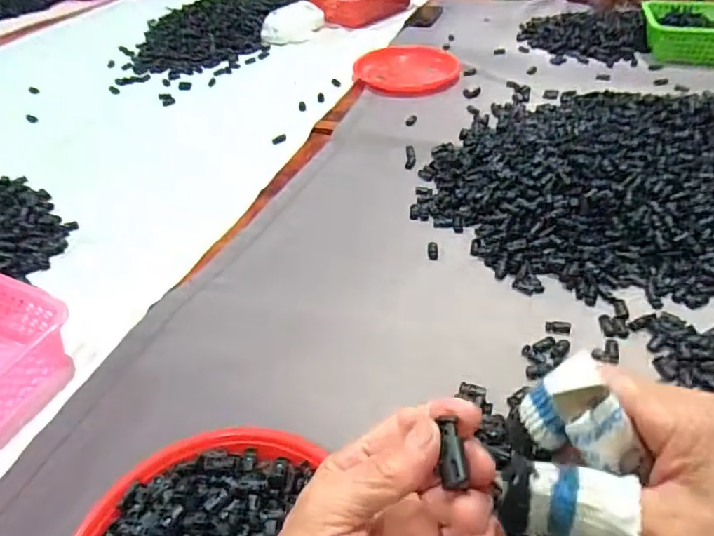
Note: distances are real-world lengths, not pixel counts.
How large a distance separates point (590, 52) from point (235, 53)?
84.2 centimetres

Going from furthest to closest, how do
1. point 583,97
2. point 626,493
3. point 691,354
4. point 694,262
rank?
point 583,97 → point 694,262 → point 691,354 → point 626,493

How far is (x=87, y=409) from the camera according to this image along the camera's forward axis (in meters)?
0.555

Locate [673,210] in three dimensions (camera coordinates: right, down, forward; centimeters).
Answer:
(43.0, -7.8, 71.1)

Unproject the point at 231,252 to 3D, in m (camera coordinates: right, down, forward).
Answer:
(-0.176, -0.021, 0.732)

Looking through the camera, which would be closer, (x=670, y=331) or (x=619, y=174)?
(x=670, y=331)

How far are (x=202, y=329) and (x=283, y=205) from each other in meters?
0.273

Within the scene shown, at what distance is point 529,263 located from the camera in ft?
2.258

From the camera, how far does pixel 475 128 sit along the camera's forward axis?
948 mm

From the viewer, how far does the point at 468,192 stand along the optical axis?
79.8 centimetres

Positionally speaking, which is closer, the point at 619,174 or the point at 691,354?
the point at 691,354

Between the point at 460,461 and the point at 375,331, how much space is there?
0.456 metres

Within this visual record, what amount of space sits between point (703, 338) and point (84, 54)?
1.476 meters

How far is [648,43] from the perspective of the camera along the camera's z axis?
3.949 ft

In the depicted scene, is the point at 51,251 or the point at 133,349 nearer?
the point at 133,349

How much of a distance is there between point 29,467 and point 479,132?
0.806 m

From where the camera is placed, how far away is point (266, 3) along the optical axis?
1.513m

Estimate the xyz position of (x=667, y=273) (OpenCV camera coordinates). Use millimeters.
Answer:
(395, 7, 667)

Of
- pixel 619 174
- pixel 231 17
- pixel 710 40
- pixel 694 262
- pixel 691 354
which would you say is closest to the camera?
pixel 691 354

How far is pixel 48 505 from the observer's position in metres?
0.486

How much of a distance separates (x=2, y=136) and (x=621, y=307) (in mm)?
1153

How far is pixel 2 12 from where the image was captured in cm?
176.2

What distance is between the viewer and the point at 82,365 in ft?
2.008
